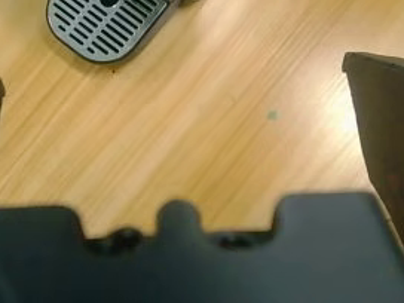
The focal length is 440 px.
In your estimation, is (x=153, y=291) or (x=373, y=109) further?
(x=373, y=109)

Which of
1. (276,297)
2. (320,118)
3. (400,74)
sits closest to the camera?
(276,297)

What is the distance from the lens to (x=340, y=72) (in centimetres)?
34.8

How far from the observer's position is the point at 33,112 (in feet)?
1.174

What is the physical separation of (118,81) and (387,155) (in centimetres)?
28.2

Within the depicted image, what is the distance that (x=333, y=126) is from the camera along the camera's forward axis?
1.132ft

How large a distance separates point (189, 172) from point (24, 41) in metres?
0.181

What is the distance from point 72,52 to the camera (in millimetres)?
360

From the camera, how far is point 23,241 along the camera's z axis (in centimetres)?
5.5

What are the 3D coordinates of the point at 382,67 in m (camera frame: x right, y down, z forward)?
(0.042, -0.020, 0.105)

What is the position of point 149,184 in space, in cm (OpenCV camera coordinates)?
(-4.2, 2.6, 34.8)

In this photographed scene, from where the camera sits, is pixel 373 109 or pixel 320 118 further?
pixel 320 118

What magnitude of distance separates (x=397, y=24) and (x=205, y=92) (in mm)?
160

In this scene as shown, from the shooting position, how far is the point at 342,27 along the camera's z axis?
35.1cm

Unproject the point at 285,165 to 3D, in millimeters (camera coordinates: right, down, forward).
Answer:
(64, 10, 345)

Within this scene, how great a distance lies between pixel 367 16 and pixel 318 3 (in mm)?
39

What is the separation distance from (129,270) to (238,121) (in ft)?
0.991

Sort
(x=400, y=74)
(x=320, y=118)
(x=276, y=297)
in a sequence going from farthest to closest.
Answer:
(x=320, y=118), (x=400, y=74), (x=276, y=297)

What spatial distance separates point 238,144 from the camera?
34.7 cm

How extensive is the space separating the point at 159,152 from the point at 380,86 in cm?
25.6

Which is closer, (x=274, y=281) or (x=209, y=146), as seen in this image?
(x=274, y=281)

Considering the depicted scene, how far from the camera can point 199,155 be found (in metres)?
0.348

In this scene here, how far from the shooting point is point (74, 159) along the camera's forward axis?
35.3 centimetres
